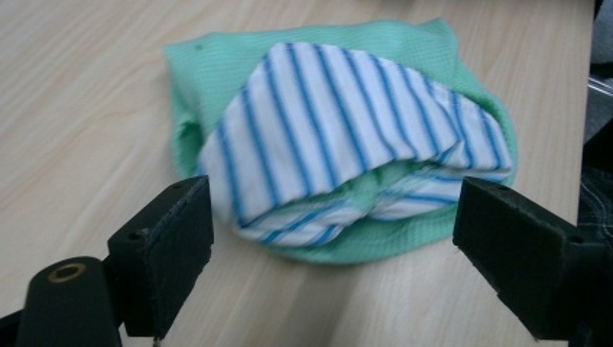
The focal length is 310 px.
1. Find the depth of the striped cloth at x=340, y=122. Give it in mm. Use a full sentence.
The camera sees the striped cloth at x=340, y=122 at a depth of 133 mm.
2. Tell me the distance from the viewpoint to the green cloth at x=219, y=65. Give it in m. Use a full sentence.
From the viewpoint of this photo, the green cloth at x=219, y=65 is 0.150 m away.
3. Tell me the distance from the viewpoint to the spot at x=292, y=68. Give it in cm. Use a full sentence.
The distance between the lens and the spot at x=292, y=68 is 14.4 cm.
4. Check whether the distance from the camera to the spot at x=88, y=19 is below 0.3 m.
yes
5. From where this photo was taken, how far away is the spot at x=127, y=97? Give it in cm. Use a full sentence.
The spot at x=127, y=97 appears at a camera distance of 17.0 cm.
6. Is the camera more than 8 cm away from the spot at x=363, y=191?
yes
